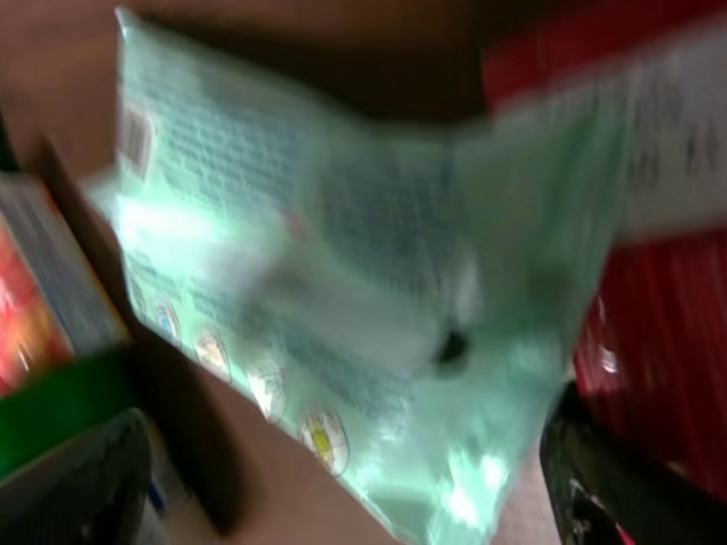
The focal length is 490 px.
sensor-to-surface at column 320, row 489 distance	14.2 cm
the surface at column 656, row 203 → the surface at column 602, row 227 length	0.8 cm
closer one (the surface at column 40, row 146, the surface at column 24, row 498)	the surface at column 24, row 498
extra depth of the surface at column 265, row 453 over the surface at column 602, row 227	7.7 cm
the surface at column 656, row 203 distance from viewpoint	7.2 cm
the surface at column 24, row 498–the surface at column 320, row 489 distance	9.3 cm
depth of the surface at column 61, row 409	14.8 cm
